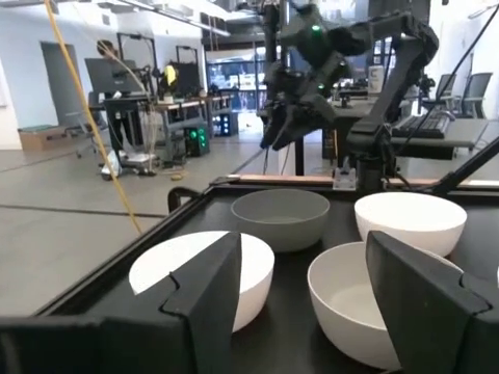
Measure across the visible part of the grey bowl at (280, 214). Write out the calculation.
True span: about 13.2 cm
Opposite edges: (237, 220), (325, 220)
Apparent span = 325 - 237 = 88 px
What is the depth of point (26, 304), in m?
1.78
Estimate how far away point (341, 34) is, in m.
0.56
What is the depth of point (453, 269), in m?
0.08
